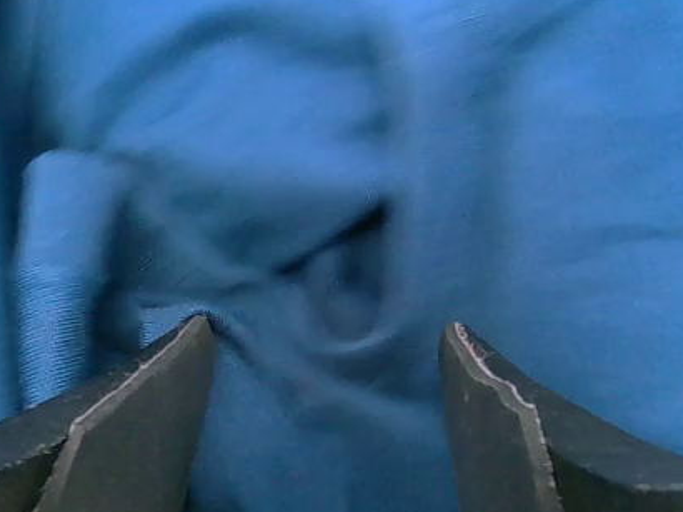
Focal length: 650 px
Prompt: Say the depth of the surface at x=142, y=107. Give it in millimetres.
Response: Approximately 144 millimetres

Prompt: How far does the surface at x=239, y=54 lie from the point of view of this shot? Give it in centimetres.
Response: Approximately 14.6 centimetres

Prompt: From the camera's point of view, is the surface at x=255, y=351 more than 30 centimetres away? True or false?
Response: False

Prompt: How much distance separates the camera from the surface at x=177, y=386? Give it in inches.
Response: Approximately 4.9 inches

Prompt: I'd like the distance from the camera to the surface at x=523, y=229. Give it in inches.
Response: Approximately 5.7 inches

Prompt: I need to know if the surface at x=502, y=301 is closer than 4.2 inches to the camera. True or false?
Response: False

